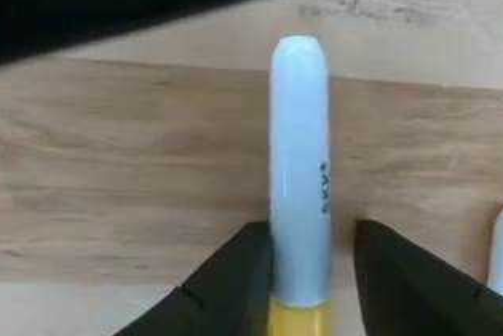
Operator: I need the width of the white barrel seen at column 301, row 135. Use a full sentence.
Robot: The breadth of the white barrel seen at column 301, row 135 is about 0.4 in.
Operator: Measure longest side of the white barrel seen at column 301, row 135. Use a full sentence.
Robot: The longest visible dimension of the white barrel seen at column 301, row 135 is 2.0 in.
